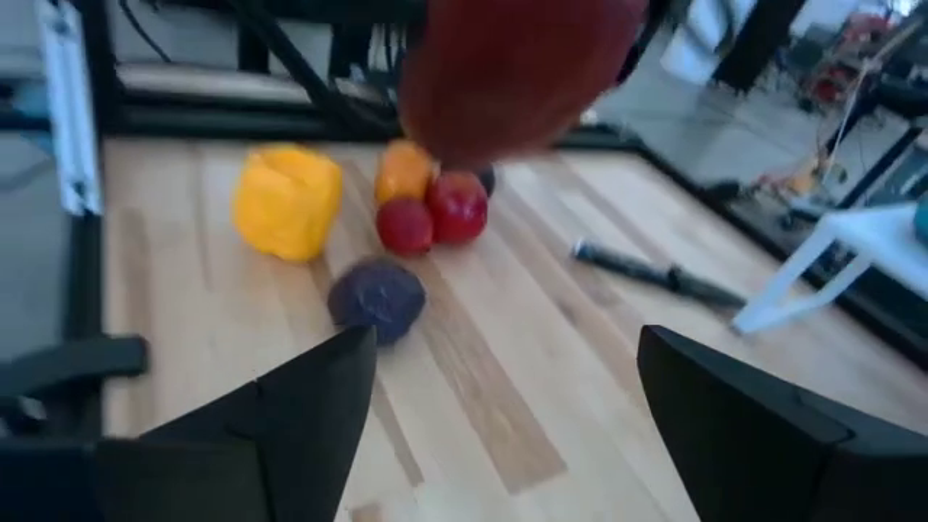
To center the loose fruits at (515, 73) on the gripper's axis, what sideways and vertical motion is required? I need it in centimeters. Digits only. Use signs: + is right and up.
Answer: [0.2, 5.9]
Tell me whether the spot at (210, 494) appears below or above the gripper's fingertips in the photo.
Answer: below
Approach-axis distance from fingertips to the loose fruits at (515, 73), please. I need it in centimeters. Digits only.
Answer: 2.7
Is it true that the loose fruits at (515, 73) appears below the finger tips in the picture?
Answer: no
